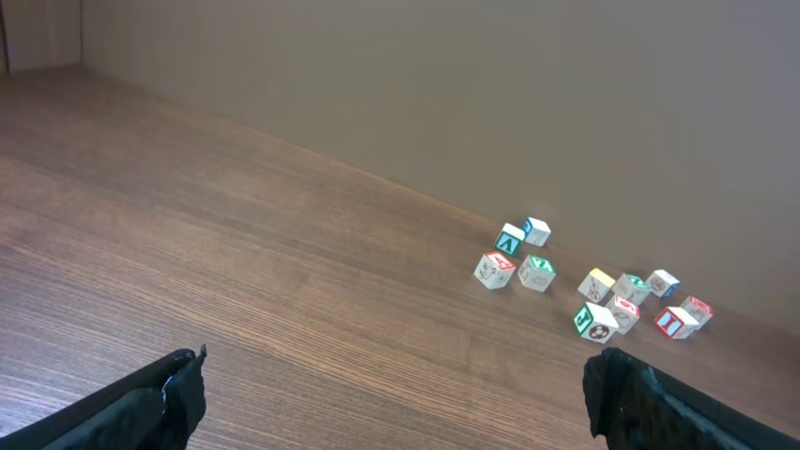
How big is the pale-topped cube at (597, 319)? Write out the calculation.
Actual span ≈ 4.1 cm
Edge pixels: (584, 337), (606, 308)
Apparent span = √((606 - 584)² + (337 - 308)²) = 36 px
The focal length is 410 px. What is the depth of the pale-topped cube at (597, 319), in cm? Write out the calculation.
Depth = focal length · actual span / apparent span = 410 · 4.1 / 36 = 46.7 cm
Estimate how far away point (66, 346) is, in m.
0.25
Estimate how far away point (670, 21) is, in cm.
48.2
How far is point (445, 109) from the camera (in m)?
0.56
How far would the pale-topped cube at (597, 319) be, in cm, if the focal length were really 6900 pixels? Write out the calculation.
Depth = focal length · actual span / apparent span = 6900 · 4.1 / 36 = 785.8 cm
